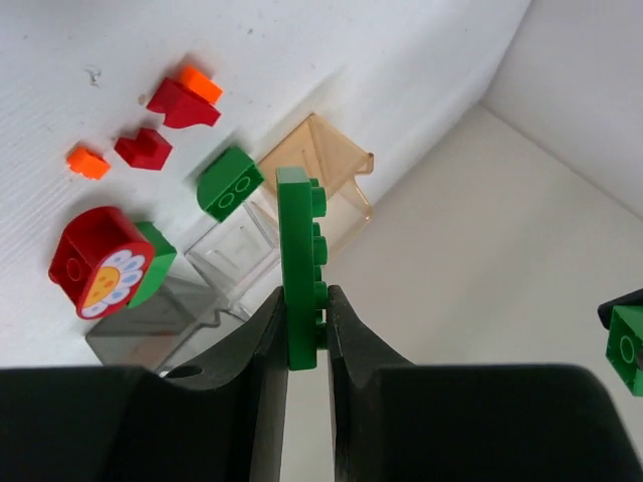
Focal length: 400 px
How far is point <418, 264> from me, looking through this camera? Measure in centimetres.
Approx. 68.1cm
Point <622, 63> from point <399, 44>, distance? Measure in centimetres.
Approx. 40.0cm
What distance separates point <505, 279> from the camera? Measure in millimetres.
Approx. 666mm
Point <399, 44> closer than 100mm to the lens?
No
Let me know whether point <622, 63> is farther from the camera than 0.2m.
Yes
